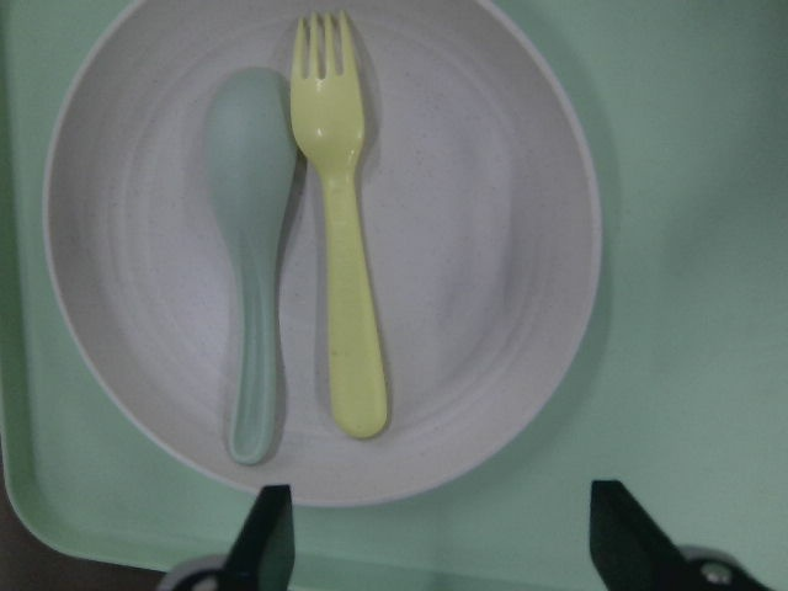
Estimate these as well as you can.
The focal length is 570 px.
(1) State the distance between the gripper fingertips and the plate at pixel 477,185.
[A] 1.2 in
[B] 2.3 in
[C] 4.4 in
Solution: [C]
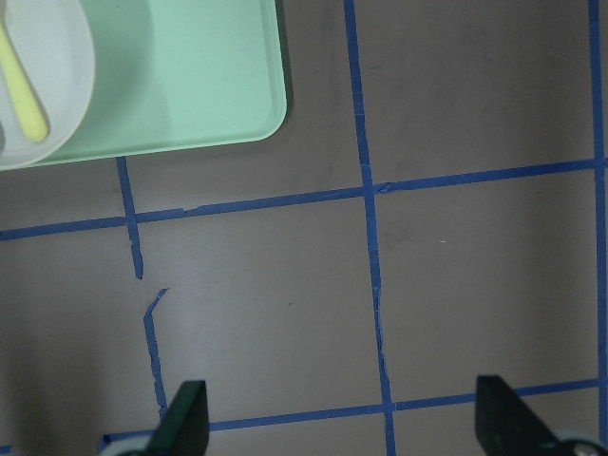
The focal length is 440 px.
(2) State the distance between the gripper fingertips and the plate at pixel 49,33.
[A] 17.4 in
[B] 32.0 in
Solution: [A]
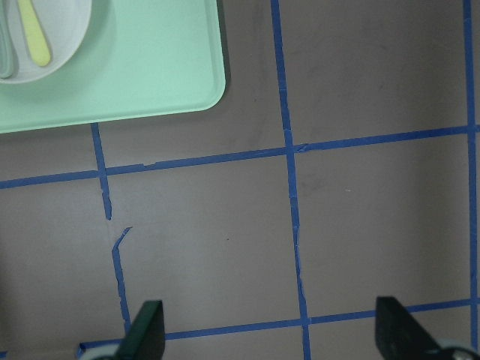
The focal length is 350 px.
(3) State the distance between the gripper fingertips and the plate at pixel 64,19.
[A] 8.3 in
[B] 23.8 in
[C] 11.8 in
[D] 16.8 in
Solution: [D]
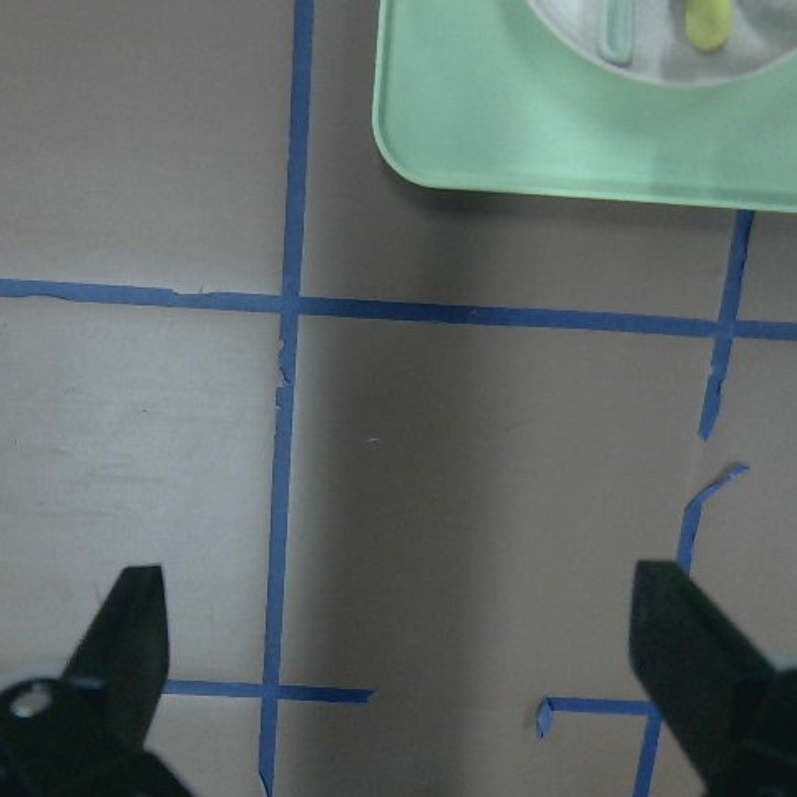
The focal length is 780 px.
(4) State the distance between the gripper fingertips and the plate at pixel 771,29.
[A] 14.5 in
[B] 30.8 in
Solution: [A]
